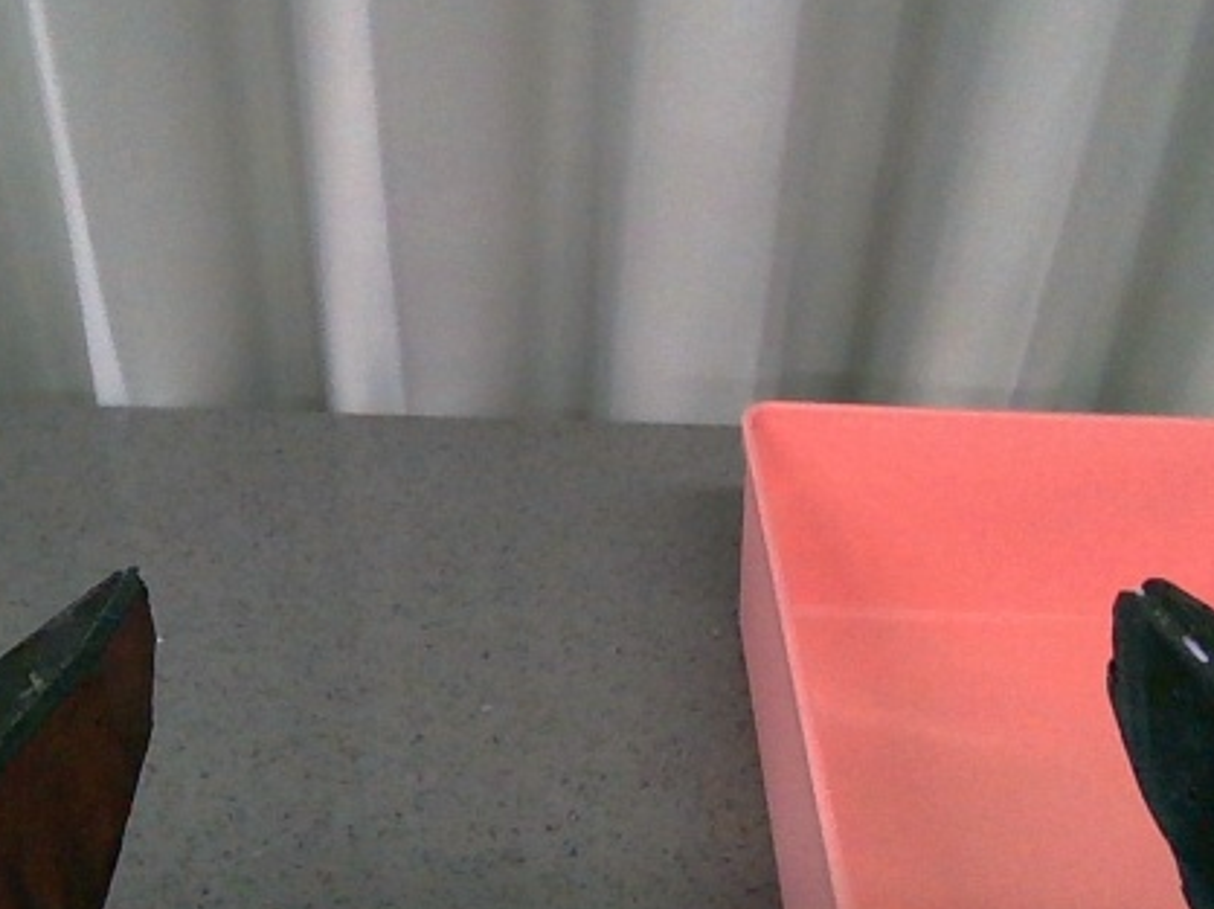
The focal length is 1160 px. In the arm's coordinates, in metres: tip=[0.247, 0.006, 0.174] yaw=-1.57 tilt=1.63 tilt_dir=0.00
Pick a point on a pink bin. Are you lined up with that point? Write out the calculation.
Pink bin: pixel (977, 872)
Going straight down, the gripper lands: below the picture
Offset right in the picture ≈ 0.153 m
Offset up in the picture ≈ 0.206 m
Picture right, in the arm's axes = (cos(yaw), sin(yaw)) = (cos(-1.57), sin(-1.57)) = (0.001, -1.000)
Picture up, in the arm's axes = (-sin(yaw), cos(yaw)) = (1.000, 0.001)
Move = offset right × picture right + offset up × picture up = 0.153 × (0.001, -1.000) + 0.206 × (1.000, 0.001) = (0.206, -0.153) m
New position = tip + move = (0.247, 0.006) + (0.206, -0.153) = (0.453, -0.147) m
Distance to move = √(0.206² + (-0.153)²) = 0.257 m
Lined up (within 0.02 m)? 0.257 ≥ 0.02, so no
